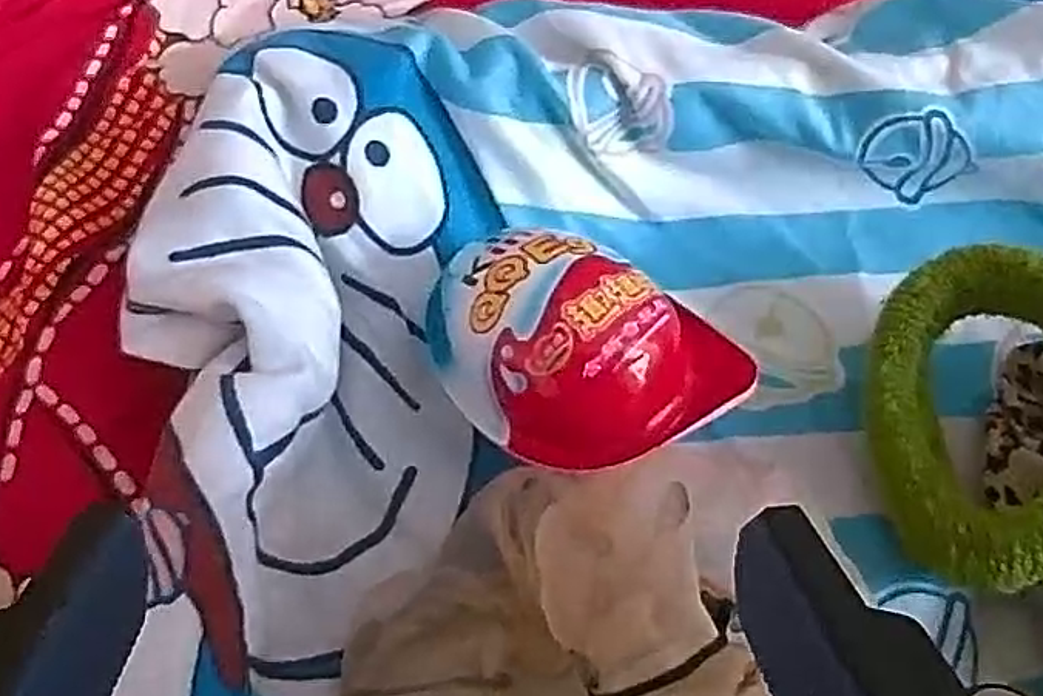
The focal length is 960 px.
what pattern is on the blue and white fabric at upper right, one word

Stripes

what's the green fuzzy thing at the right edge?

A fuzzy green ring

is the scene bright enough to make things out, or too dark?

It's bright enough to make things out clearly.

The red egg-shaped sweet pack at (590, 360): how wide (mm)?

around 58 millimeters

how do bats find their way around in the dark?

Most bats use echolocation, listening for echoes of their own calls.

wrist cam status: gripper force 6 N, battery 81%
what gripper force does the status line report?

6 N

